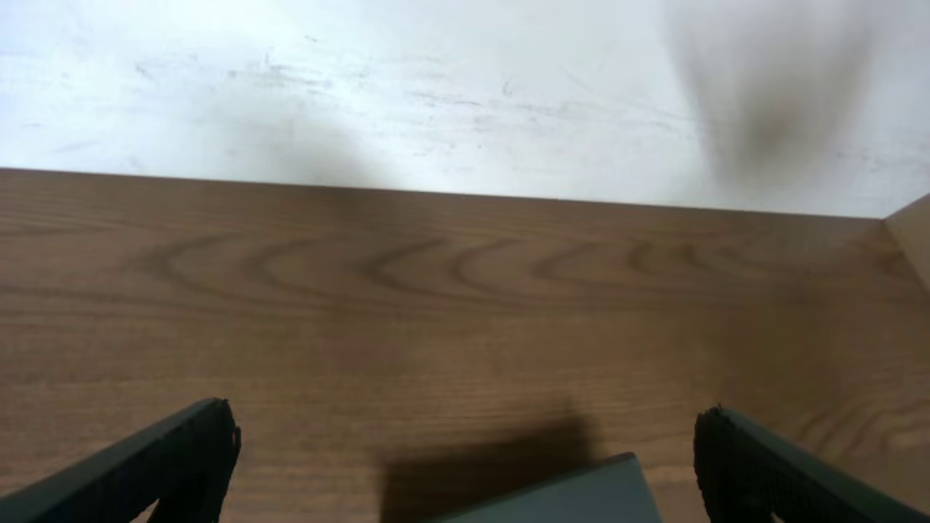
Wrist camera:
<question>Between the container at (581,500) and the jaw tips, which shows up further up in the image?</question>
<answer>the jaw tips</answer>
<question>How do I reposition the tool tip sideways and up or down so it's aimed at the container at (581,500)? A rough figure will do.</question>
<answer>right 3 inches, then down 10 inches</answer>
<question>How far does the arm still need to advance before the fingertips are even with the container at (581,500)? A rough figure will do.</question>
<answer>7 inches</answer>
